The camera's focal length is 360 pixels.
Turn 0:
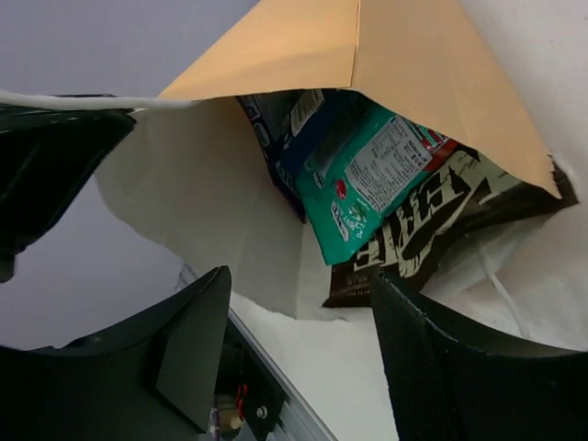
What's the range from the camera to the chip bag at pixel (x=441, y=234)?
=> 22.1 cm
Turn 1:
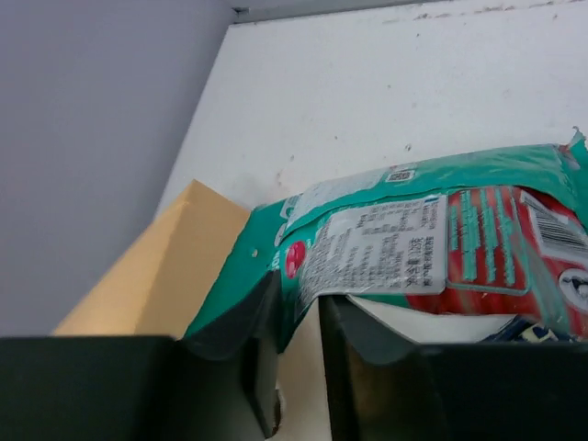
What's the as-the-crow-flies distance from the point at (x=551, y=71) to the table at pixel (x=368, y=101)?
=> 17.7 cm
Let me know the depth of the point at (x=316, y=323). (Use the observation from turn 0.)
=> 39.8 cm
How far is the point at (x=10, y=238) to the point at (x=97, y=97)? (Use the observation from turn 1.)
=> 27.6 cm
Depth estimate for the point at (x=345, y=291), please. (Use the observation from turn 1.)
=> 11.0 cm
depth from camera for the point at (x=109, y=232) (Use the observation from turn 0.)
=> 61.8 cm
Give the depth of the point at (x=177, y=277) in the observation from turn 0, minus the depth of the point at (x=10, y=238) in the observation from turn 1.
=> 12.4 cm
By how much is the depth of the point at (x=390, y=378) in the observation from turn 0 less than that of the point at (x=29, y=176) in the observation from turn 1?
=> 46.6 cm
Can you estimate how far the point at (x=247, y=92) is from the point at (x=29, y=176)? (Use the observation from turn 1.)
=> 38.2 cm
